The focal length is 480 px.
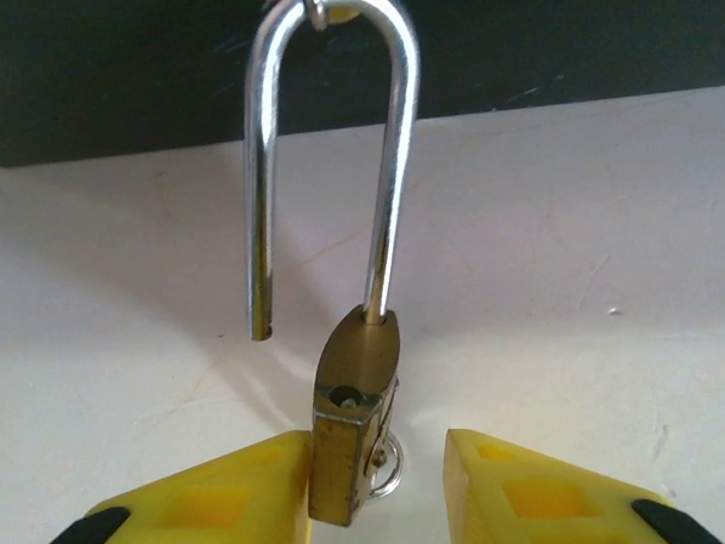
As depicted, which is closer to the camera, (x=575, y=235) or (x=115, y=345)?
(x=575, y=235)

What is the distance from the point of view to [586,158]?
10.2cm

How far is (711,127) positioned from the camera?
0.097 m

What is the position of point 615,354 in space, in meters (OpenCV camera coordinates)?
(0.052, 0.017, 0.097)

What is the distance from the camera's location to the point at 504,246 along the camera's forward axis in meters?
0.104

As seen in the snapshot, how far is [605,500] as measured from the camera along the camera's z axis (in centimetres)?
6.3

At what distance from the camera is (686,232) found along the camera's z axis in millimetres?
96

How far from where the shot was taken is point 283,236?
11.6 cm

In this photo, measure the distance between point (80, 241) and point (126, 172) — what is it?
0.074ft

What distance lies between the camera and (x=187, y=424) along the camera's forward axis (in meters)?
0.117

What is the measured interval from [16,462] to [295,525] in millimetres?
97

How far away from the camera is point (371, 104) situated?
10.5 centimetres

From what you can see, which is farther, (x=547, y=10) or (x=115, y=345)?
(x=115, y=345)

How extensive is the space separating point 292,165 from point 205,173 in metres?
0.024

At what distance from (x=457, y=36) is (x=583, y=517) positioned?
3.14 inches

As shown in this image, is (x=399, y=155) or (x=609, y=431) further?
(x=609, y=431)

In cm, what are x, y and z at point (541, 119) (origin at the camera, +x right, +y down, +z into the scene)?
(4.0, -3.4, 10.5)

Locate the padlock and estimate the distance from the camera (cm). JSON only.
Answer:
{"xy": [352, 413], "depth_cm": 7.5}
